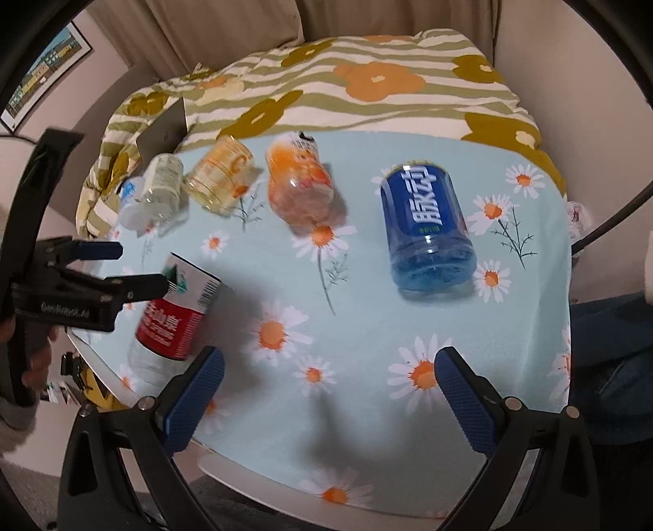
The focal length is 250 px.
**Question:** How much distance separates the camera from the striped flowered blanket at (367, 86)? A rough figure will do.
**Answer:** 59 centimetres

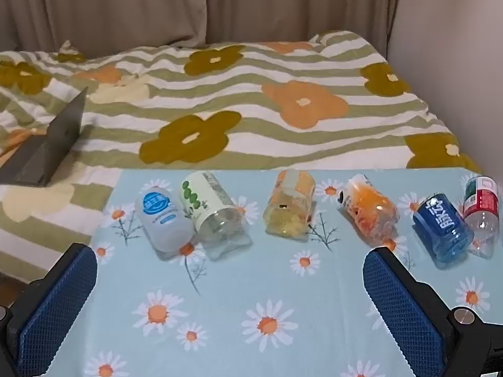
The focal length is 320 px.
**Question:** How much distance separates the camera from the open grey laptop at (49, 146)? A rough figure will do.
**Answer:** 74 centimetres

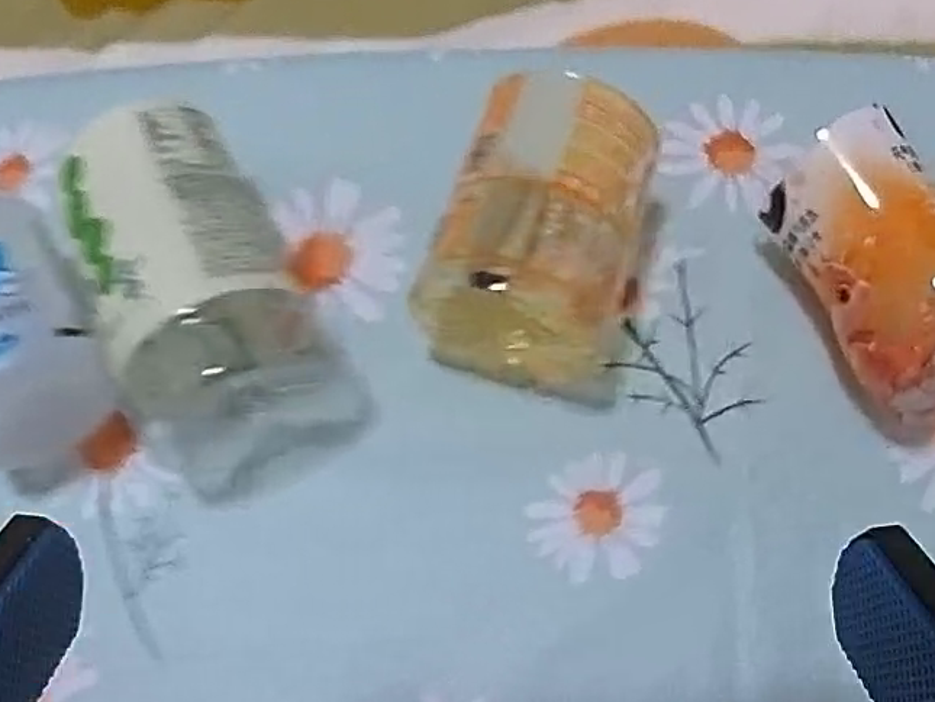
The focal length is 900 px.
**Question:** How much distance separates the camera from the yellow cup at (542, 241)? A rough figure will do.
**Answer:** 24 centimetres

